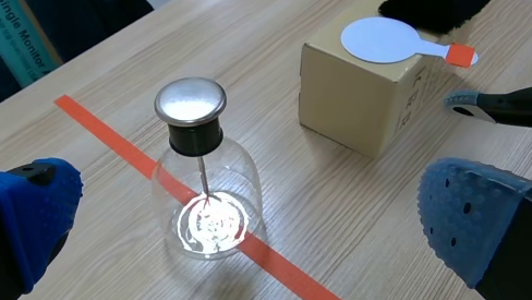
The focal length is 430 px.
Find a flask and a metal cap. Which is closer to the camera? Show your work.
Flask: pixel (207, 191), depth ≈ 33.2 cm
Metal cap: pixel (190, 102), depth ≈ 28.8 cm
Compare the depths: 28.8 < 33.2
Answer: metal cap
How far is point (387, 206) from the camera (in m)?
0.394
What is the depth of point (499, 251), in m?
0.084
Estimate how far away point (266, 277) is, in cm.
36.3
